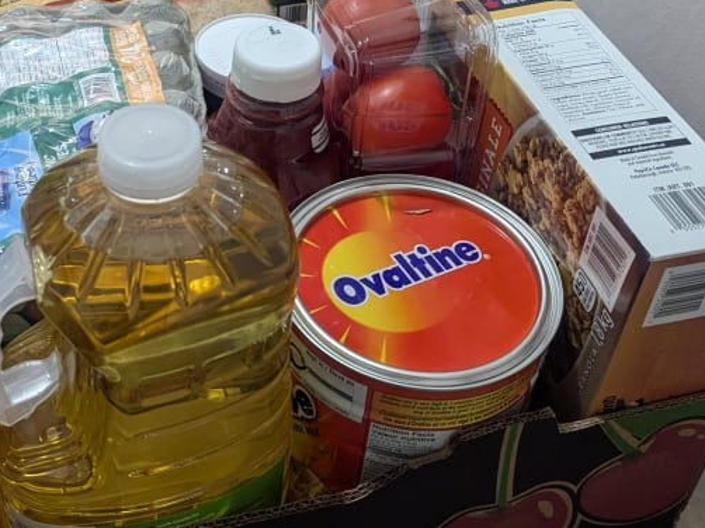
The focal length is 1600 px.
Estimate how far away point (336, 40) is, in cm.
101.4
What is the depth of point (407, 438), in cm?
87.6
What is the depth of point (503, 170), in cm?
97.7
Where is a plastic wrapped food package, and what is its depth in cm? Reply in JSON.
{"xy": [38, 100], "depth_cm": 100.8}
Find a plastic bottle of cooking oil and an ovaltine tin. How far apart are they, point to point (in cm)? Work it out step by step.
Plastic bottle of cooking oil: at (148, 340), depth ≈ 80.4 cm
Ovaltine tin: at (410, 322), depth ≈ 87.6 cm
Offset across the image ≈ 14.2 cm
Depth offset = 87.6 − 80.4 = 7.2 cm
Distance = √(offset across the image² + depth offset²) = √(14.2² + 7.2²) = 15.9 cm
